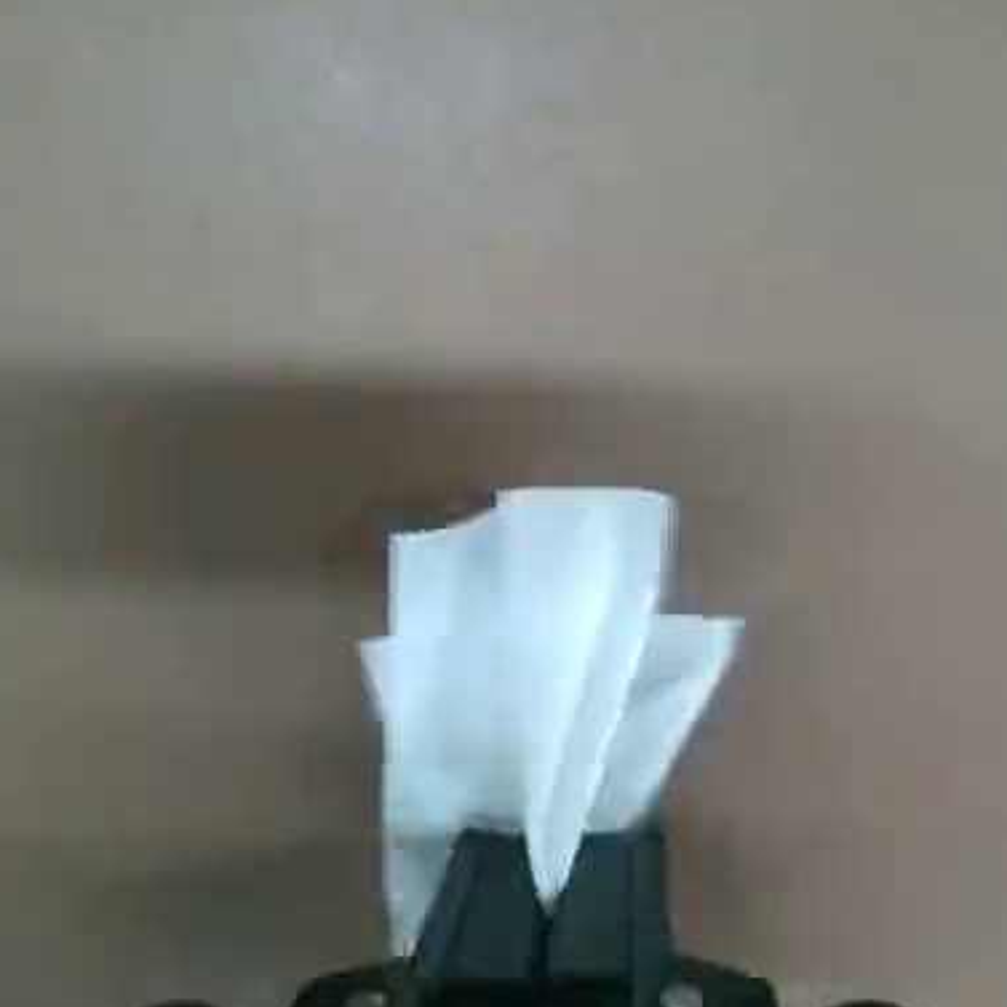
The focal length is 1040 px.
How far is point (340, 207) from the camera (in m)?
0.145
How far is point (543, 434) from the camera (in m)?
0.158
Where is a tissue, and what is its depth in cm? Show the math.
Position in the image: (540, 687)
Opposite edges: (537, 490), (574, 854)
Span in the image = sqrt((574 - 537)^2 + (854 - 490)^2) = 366 px
True span ≈ 5.0 cm
Distance from the camera = focal length * true span / span in the image = 1040 * 5.0 / 366 = 14.2 cm
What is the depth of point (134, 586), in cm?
15.2
